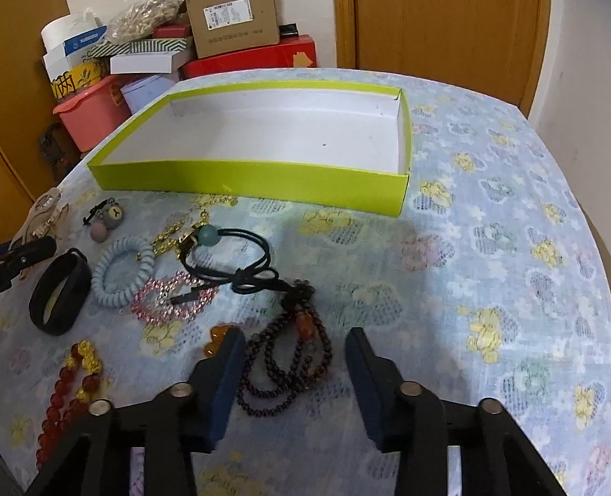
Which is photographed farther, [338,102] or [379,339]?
[338,102]

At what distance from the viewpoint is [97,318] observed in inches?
5.48

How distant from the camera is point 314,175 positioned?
164mm

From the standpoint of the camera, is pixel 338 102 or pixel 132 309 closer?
pixel 132 309

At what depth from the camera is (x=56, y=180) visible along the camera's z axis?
0.626 m

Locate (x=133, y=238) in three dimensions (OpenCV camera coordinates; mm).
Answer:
(-117, -8, 168)

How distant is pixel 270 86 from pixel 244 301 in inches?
9.39

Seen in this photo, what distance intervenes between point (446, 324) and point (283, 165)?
0.415ft

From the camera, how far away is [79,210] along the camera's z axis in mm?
214

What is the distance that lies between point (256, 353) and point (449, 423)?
0.297 feet

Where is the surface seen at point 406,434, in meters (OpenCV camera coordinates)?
(0.027, 0.048, 0.059)

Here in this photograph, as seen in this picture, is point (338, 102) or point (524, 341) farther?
point (338, 102)

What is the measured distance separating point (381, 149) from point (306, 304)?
14.9 cm

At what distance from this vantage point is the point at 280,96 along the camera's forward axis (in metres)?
0.272

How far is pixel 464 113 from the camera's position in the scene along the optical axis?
0.274 m

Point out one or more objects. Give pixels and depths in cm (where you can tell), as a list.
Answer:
- pink chain (193, 310)
- black band (59, 291)
- green box (248, 177): 17.8 cm
- pale blue coil tie (124, 270)
- black cord (230, 255)
- red bead strand (60, 394)

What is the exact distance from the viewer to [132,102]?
25.43 inches

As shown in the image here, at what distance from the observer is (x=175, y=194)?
20.5cm
